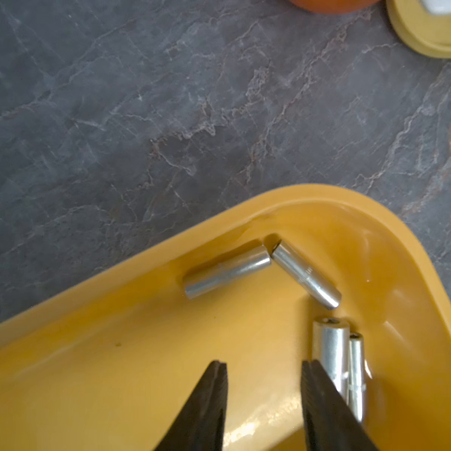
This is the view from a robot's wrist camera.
> What is the full left/right, up/down, forward/back move of the jaws toward the storage box at [423, 297]?
right by 6.1 cm; up by 2.3 cm; forward by 1.2 cm
> Operator check: the socket at [330, 343] left or right of TCP?
right
> how far forward along the gripper's axis is the socket at [330, 343] relative to the finger tips
roughly 3.1 cm
